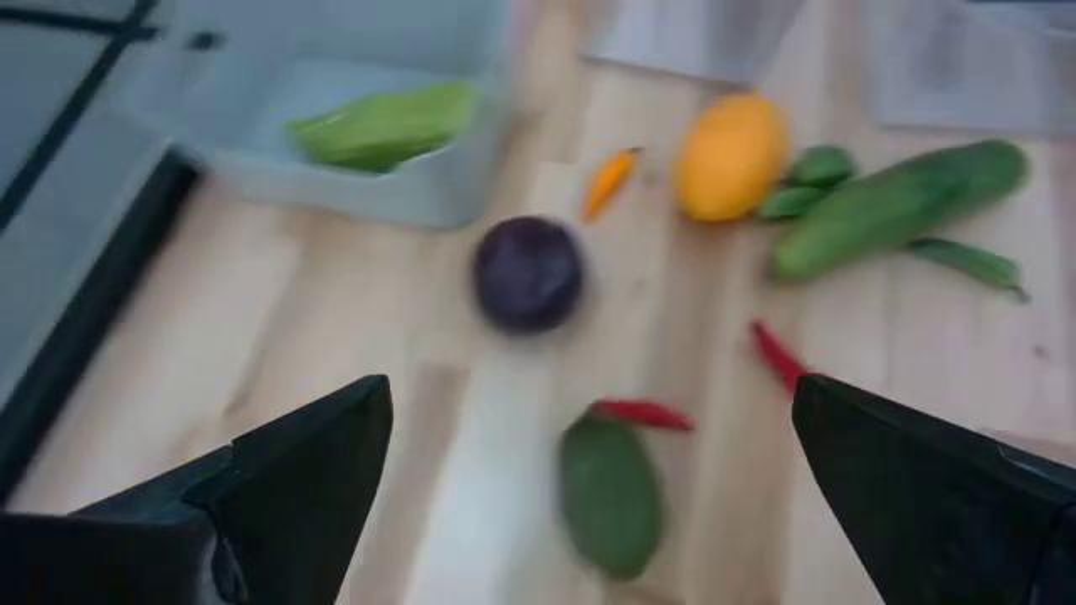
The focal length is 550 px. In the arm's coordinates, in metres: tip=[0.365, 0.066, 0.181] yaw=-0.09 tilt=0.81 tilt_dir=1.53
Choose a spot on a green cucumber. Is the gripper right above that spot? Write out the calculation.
Green cucumber: pixel (886, 207)
Where the gripper would land: (585, 496)
Gap right in the image ≈ 0.167 m
Gap up in the image ≈ 0.147 m
Image right, in the arm's axes = (cos(yaw), sin(yaw)) = (cos(-0.09), sin(-0.09)) = (0.996, -0.090)
Image up, in the arm's axes = (-sin(yaw), cos(yaw)) = (0.090, 0.996)
Move = gap right × image right + gap up × image up = 0.167 × (0.996, -0.090) + 0.147 × (0.090, 0.996) = (0.180, 0.131) m
New position = tip + move = (0.365, 0.066) + (0.180, 0.131) = (0.545, 0.197) m
Length of the move = √(0.180² + 0.131²) = 0.223 m
Lined up (within 0.02 m)? 0.223 ≥ 0.02, so no
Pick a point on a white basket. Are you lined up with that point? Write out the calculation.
White basket: pixel (311, 52)
Where the gripper would land: (585, 496)
Gap right in the image ≈ -0.193 m
Gap up in the image ≈ 0.316 m
Image right, in the arm's axes = (cos(yaw), sin(yaw)) = (cos(-0.09), sin(-0.09)) = (0.996, -0.090)
Image up, in the arm's axes = (-sin(yaw), cos(yaw)) = (0.090, 0.996)
Move = gap right × image right + gap up × image up = -0.193 × (0.996, -0.090) + 0.316 × (0.090, 0.996) = (-0.164, 0.332) m
New position = tip + move = (0.365, 0.066) + (-0.164, 0.332) = (0.201, 0.398) m
Length of the move = √((-0.164)² + 0.332²) = 0.370 m
Lined up (within 0.02 m)? 0.370 ≥ 0.02, so no
